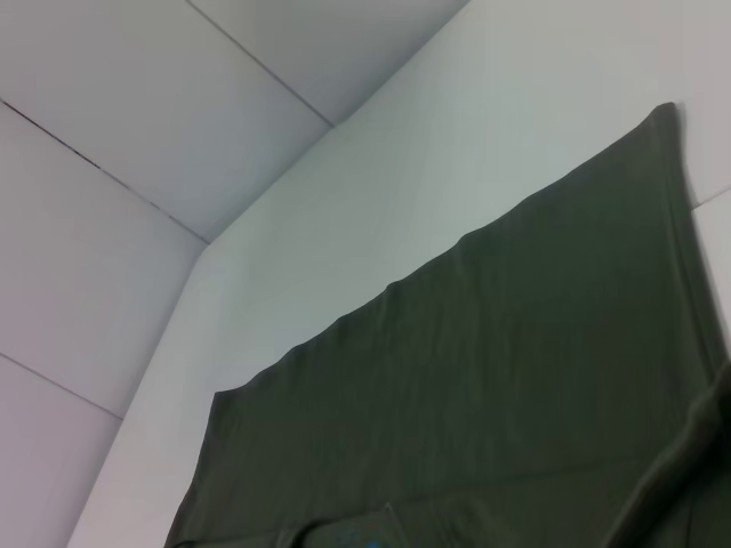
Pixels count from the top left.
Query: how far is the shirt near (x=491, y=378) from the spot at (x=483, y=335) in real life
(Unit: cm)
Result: about 3.9cm
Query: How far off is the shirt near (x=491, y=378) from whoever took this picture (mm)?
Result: about 408mm
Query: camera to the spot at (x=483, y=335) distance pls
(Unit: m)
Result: about 0.439m
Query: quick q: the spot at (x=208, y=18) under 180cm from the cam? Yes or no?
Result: yes
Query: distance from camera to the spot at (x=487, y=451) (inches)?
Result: about 14.8in
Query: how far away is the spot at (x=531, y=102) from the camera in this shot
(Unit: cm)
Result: about 57.8cm
